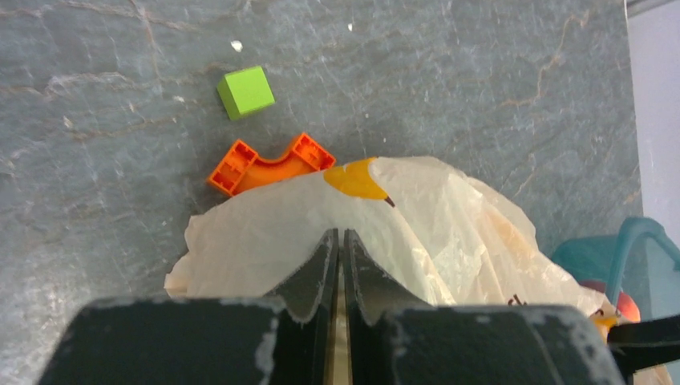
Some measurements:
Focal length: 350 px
**What's the straight-line gap from fingertip to the plastic bag at (445, 233)? Report lengths in mm. A rough figure will do. Write numbers in words.**
Forty-eight millimetres

